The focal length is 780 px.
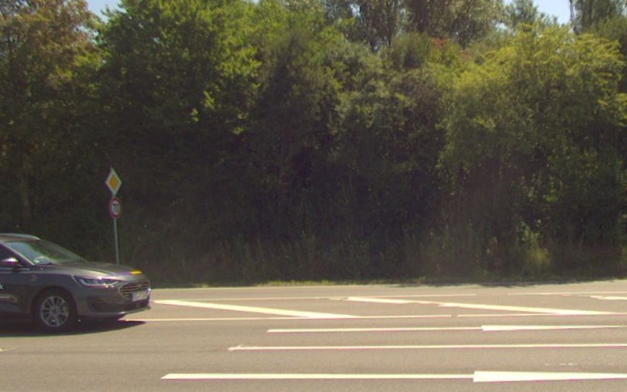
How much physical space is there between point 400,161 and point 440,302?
1093cm

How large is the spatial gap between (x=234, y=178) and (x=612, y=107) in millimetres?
11749

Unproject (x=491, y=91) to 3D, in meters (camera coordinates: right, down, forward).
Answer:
(5.12, -2.90, 21.94)

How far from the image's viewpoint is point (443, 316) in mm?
12411

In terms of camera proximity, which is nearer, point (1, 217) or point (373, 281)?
point (373, 281)

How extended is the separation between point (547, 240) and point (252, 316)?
12337 millimetres

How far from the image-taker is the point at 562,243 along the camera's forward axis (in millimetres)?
22603

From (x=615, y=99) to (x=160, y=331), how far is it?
1501 cm

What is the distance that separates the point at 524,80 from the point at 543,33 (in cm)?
148

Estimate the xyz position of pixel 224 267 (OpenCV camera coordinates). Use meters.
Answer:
(-2.69, 2.14, 24.27)

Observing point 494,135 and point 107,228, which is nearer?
point 494,135

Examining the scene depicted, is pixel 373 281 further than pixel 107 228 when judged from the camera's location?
No

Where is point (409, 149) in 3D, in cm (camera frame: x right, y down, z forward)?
(312, -146, 2496)

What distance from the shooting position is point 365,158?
2413 centimetres

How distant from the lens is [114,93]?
24.7m

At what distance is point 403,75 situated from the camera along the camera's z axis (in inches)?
970

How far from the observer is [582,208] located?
22281mm

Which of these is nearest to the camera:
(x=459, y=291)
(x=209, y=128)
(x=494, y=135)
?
(x=459, y=291)

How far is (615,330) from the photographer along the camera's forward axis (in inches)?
377

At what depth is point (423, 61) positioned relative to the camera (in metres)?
25.4

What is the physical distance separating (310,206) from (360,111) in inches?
137

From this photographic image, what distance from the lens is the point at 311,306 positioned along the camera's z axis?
1512 centimetres

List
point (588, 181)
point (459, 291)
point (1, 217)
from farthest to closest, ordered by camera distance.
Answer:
1. point (1, 217)
2. point (588, 181)
3. point (459, 291)
